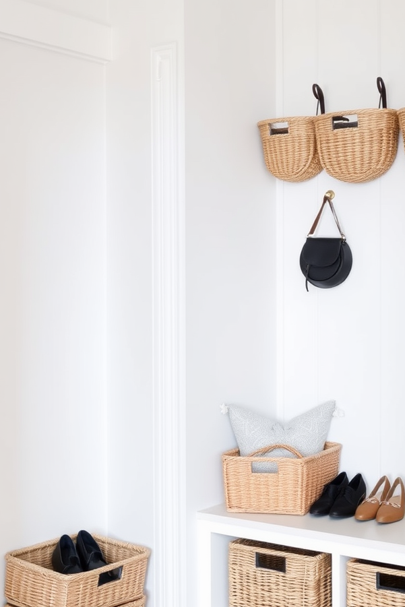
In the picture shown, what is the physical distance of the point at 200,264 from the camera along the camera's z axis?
3010mm

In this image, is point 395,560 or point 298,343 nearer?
point 395,560

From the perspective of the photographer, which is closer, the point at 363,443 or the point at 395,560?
the point at 395,560

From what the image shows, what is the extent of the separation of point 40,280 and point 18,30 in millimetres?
775

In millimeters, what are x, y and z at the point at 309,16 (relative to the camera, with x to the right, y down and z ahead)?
(398, -1062, 3343)

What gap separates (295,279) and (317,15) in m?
0.97

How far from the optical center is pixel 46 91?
2.96 m

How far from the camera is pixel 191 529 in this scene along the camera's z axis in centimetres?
297

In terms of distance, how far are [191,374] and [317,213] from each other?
0.83 metres

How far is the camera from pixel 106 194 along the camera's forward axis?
125 inches

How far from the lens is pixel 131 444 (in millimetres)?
3079

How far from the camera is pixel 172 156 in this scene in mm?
2960

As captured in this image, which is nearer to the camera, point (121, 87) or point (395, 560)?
point (395, 560)

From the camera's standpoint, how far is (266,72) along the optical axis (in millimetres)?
3381

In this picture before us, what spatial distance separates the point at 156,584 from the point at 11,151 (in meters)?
1.49

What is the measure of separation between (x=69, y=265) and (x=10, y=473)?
2.33 ft

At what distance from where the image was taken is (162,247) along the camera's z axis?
9.75ft

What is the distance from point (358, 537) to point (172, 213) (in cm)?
119

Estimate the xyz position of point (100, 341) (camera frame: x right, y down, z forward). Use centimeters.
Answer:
(-36, 14, 315)

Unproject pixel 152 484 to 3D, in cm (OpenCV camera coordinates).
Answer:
(-17, 61, 302)

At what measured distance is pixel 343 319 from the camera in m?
3.28
